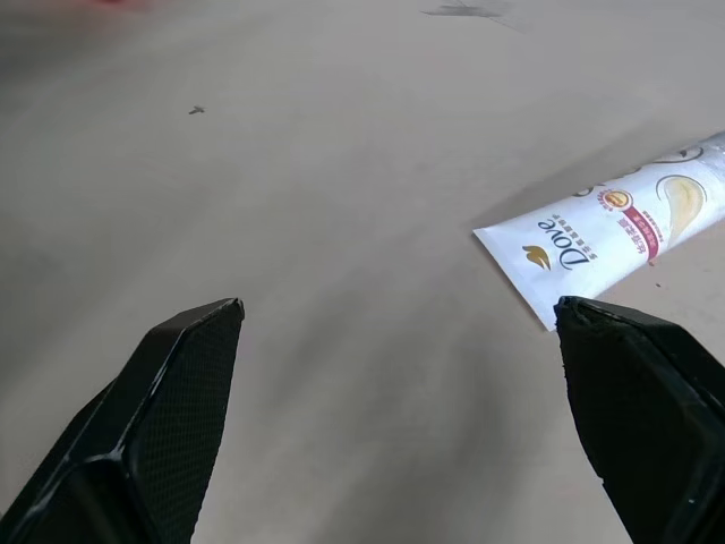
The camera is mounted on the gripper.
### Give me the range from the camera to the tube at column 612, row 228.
20 cm

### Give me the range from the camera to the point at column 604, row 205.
20 cm

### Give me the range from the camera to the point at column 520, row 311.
19 cm

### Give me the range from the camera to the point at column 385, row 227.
21 cm

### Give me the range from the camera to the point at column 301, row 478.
14 cm

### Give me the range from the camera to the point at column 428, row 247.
21 cm

